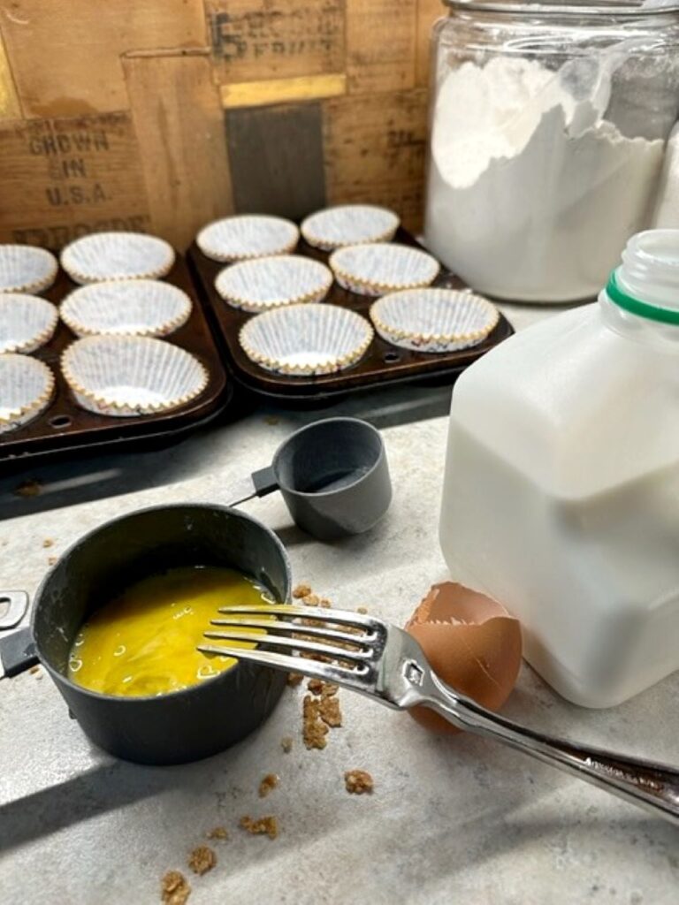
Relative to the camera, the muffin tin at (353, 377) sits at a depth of 519 millimetres.
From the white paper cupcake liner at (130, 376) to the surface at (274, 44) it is 213 millimetres.
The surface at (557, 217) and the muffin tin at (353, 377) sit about 144 millimetres from each other.
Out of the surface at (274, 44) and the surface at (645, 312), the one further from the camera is the surface at (274, 44).
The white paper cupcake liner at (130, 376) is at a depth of 546 millimetres.
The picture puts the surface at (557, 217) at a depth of 562 millimetres.
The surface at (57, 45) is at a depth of 576 millimetres.
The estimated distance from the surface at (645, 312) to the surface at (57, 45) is 382 millimetres.
